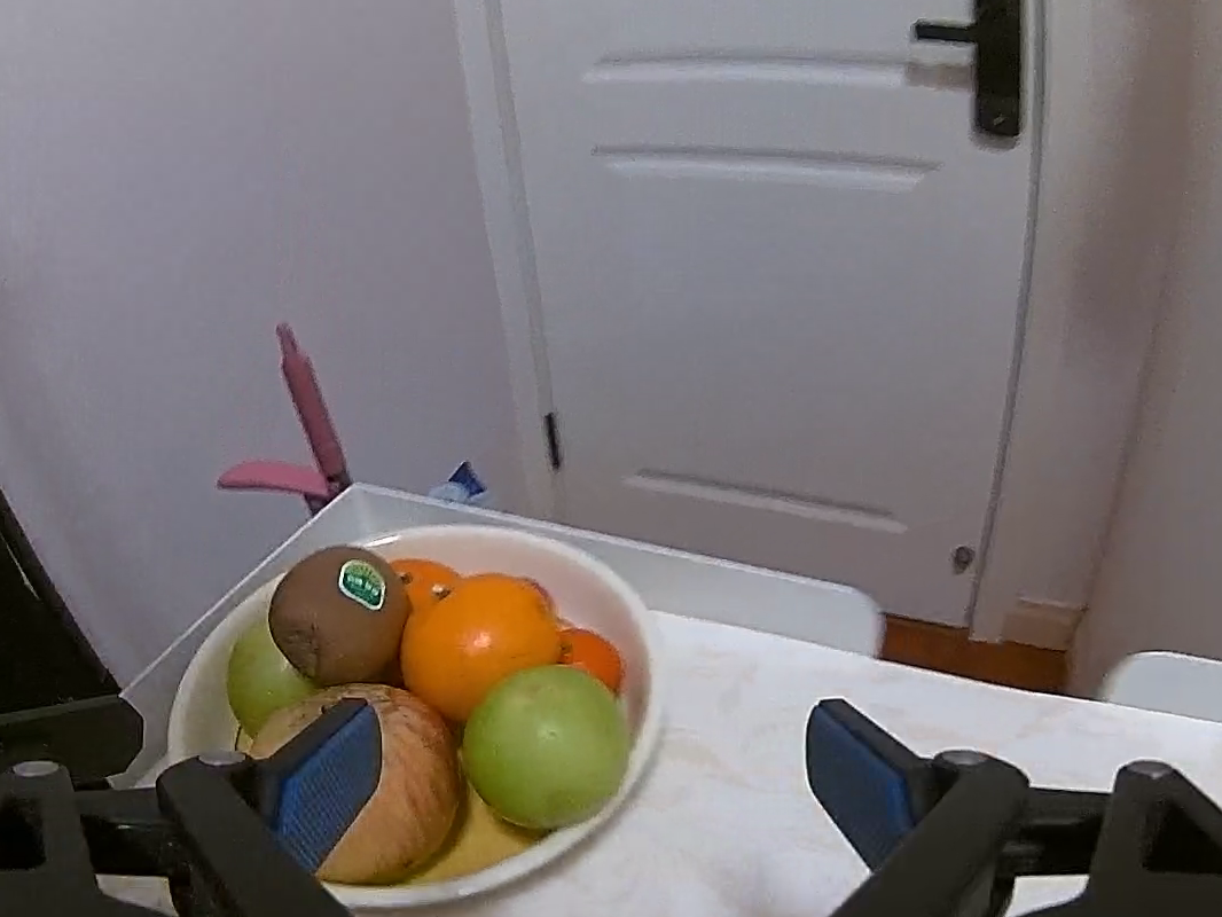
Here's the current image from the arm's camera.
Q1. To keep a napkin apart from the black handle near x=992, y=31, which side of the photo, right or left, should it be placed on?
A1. left

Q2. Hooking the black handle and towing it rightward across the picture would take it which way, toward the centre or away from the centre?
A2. away from the centre

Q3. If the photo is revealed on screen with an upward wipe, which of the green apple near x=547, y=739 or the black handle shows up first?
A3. the green apple

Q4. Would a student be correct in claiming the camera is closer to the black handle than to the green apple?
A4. no

